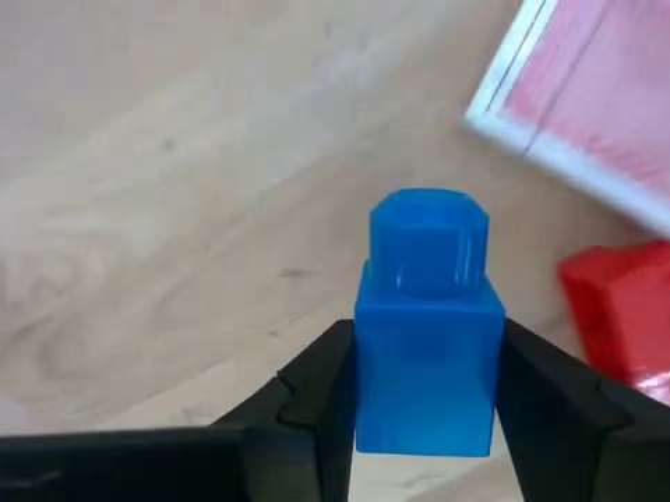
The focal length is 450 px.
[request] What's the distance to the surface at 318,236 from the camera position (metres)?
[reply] Measured from the camera, the surface at 318,236 is 0.168 m away.
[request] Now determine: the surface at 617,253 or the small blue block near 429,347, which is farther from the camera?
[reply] Of the two, the surface at 617,253 and the small blue block near 429,347, the farther is the surface at 617,253.
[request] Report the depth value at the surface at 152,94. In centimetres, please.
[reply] From where the picture was taken, the surface at 152,94 is about 16.2 cm away.
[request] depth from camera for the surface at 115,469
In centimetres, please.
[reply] In this image, the depth of the surface at 115,469 is roughly 3.8 cm.
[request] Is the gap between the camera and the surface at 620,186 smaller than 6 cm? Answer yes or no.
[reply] no
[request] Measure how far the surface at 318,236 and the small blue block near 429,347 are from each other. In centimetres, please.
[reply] The surface at 318,236 and the small blue block near 429,347 sit about 8.2 cm from each other.
